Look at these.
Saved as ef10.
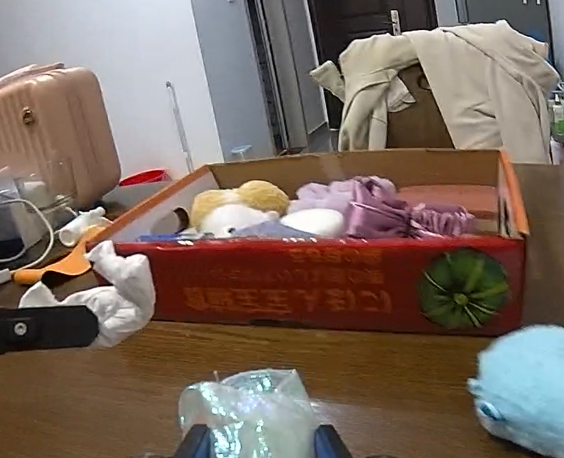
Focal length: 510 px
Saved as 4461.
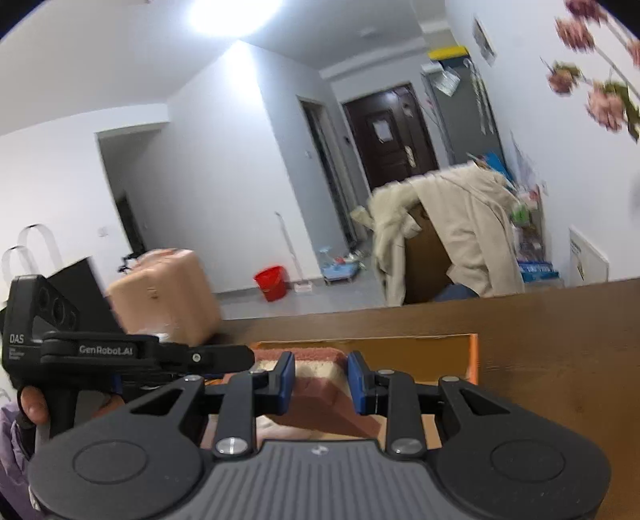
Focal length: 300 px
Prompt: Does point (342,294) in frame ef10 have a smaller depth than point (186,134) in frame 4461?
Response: Yes.

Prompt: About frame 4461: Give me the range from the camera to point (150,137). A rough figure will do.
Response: 3.06 m.

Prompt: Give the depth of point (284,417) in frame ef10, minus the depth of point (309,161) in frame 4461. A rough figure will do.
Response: -2.97 m.

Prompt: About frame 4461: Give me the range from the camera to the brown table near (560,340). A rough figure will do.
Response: 0.32 m.

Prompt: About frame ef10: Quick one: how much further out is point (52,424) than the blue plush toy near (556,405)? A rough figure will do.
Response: 0.09 m.

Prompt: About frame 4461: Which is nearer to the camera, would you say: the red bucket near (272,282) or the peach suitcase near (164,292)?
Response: The peach suitcase.

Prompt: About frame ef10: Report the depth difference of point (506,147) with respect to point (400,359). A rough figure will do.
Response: 0.77 m.

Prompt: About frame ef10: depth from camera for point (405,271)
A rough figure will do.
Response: 0.31 m.

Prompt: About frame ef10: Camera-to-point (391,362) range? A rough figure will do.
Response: 0.30 m.

